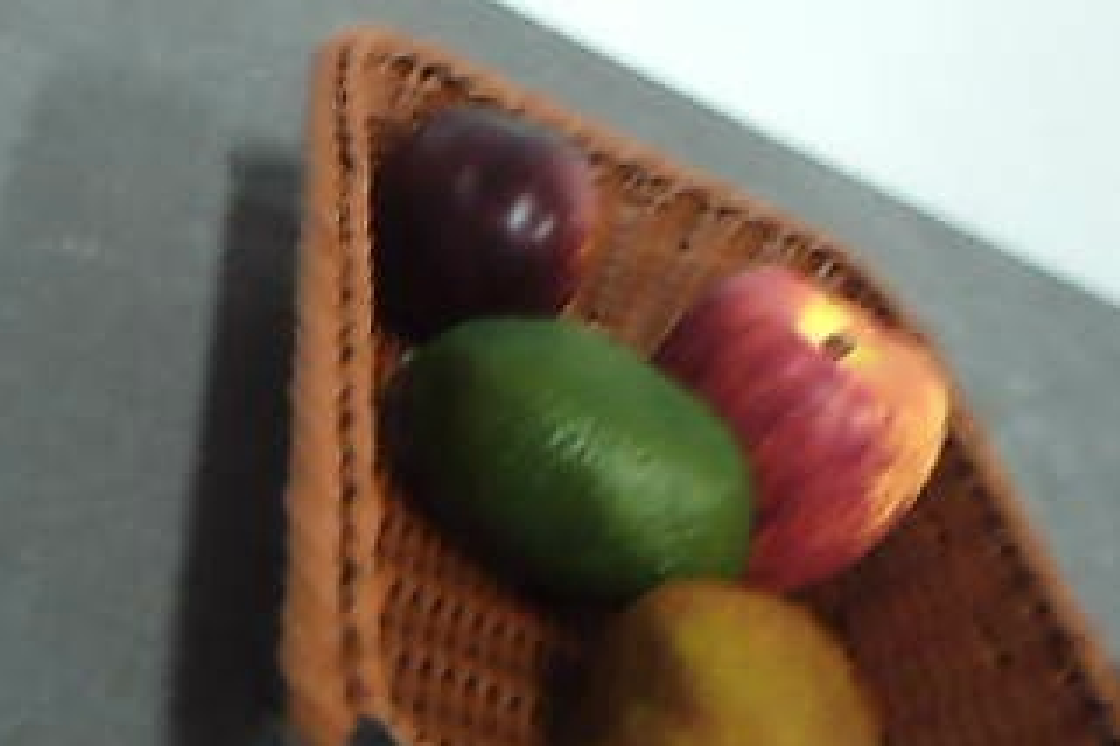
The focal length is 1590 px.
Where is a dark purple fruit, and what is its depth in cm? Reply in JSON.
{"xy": [484, 218], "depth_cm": 38.8}
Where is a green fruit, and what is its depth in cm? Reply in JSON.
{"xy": [572, 460], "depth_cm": 32.6}
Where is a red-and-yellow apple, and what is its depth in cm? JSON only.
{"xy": [810, 422], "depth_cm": 35.9}
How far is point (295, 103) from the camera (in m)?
0.531
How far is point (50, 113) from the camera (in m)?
0.445
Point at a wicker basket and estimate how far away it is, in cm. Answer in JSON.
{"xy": [355, 460], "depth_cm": 27.1}
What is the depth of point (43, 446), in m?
0.333
